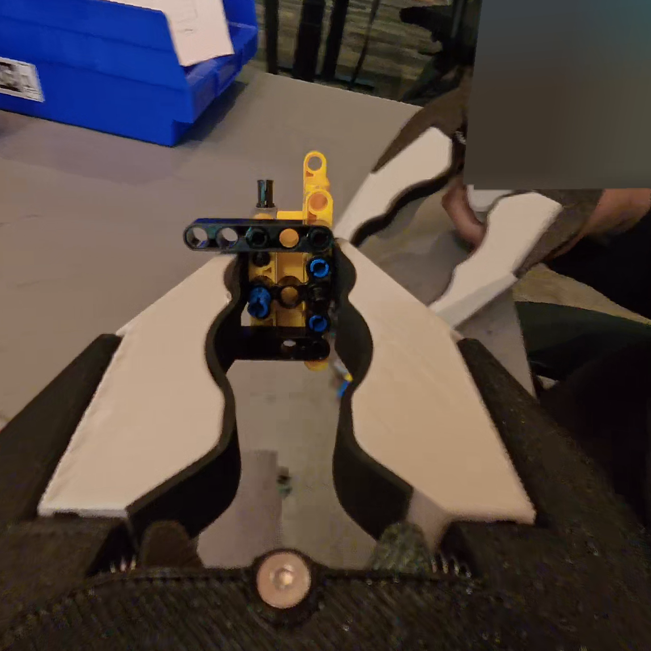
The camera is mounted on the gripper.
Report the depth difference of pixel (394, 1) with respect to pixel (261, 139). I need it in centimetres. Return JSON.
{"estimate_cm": 358.5}
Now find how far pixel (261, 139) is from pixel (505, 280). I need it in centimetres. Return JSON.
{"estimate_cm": 27.1}
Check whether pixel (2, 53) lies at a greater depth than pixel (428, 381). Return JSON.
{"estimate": true}
